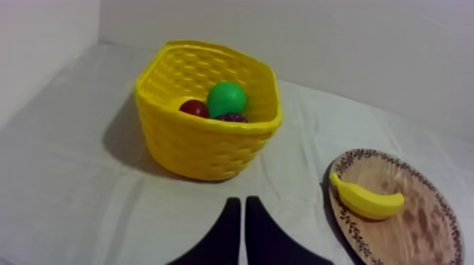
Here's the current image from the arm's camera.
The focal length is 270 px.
The yellow basket at pixel 204,148 less wide than 42 cm?
(A) No
(B) Yes

(B) Yes

Find the distance between the yellow basket at pixel 204,148 and the camera.
(A) 100.4 cm
(B) 67.4 cm
(C) 45.2 cm
(D) 30.3 cm

(D) 30.3 cm

